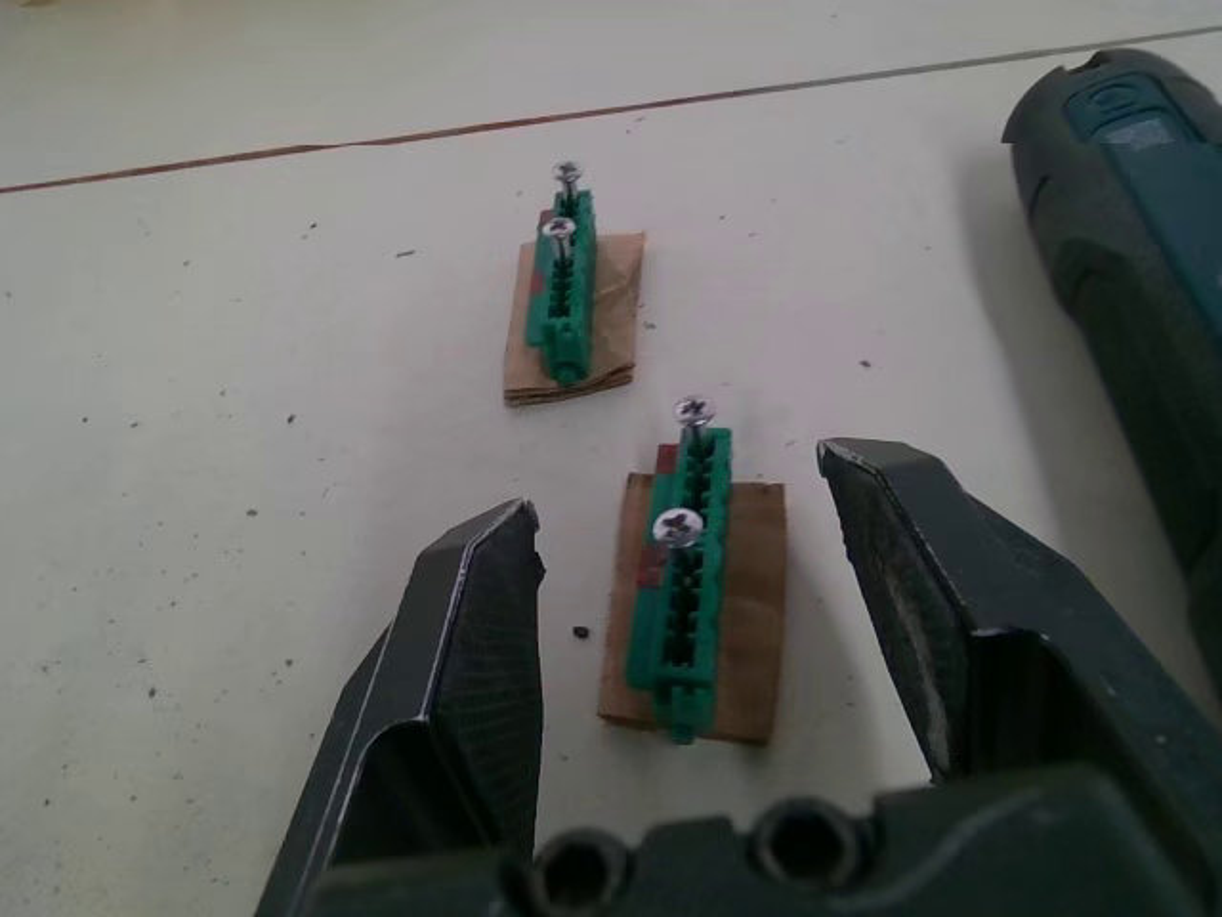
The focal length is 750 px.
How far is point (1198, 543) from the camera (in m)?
0.09
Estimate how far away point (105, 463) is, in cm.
13.6
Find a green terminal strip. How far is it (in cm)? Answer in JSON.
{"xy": [676, 616], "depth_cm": 9.4}
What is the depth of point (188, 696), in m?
0.11
